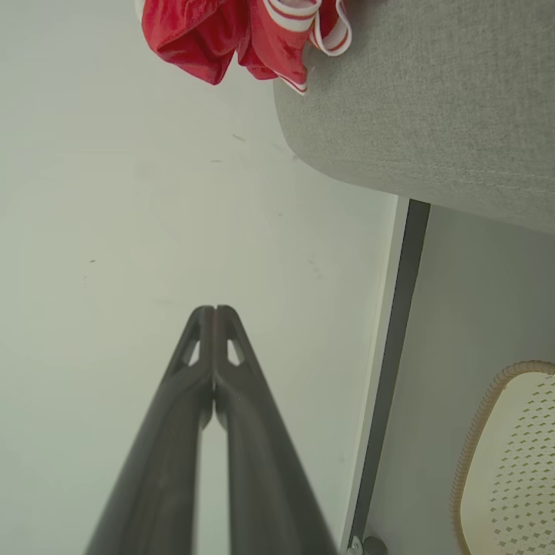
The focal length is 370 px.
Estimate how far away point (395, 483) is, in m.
0.82
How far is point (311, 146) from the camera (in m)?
0.36
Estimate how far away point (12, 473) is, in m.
0.79
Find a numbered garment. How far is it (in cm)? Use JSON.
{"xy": [186, 37], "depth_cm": 23.1}
